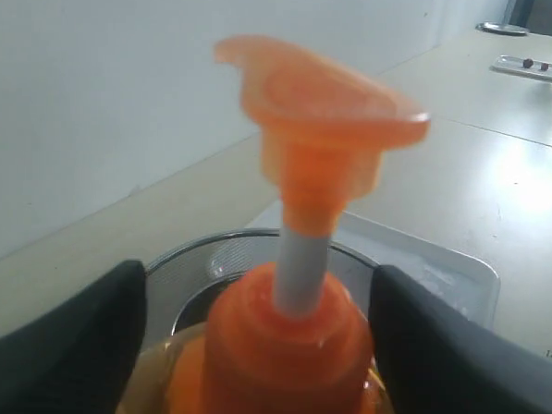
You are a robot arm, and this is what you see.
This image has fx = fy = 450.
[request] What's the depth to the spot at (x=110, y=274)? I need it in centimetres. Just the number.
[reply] 10
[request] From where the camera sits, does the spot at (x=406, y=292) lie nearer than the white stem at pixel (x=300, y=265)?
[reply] nope
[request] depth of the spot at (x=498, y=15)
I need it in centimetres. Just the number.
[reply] 213
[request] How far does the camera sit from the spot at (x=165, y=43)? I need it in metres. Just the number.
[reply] 0.53
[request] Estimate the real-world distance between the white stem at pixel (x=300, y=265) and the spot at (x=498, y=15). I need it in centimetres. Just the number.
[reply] 247
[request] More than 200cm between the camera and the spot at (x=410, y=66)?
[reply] nope
